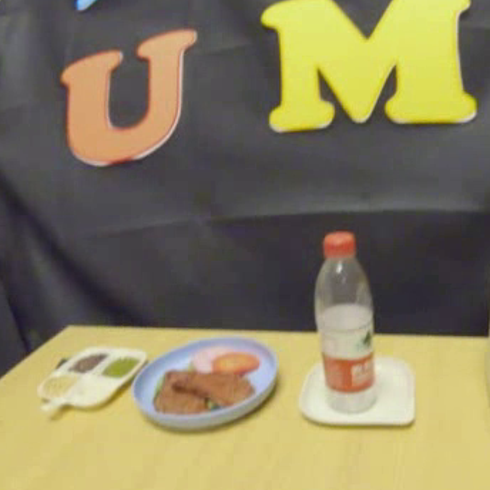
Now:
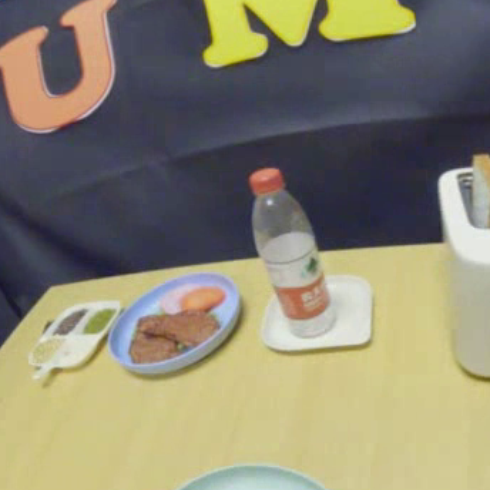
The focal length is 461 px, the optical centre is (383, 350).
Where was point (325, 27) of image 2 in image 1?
[391, 107]
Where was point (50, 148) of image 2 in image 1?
[99, 182]
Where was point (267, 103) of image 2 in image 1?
[322, 177]
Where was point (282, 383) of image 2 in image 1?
[319, 453]
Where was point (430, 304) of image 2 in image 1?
[472, 393]
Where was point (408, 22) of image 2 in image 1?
[469, 111]
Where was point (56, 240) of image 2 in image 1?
[83, 279]
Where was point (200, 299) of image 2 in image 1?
[233, 363]
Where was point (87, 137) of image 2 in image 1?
[138, 179]
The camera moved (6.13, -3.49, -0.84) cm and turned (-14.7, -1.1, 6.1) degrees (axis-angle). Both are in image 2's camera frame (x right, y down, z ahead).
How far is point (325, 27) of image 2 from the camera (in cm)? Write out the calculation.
Match in image 1: (391, 107)
Lens distortion: too large to triangulate
Estimated depth ~ 52.9 cm
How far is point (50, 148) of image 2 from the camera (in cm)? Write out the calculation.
Match in image 1: (99, 182)
Lens distortion: too large to triangulate
Estimated depth ~ 64.1 cm
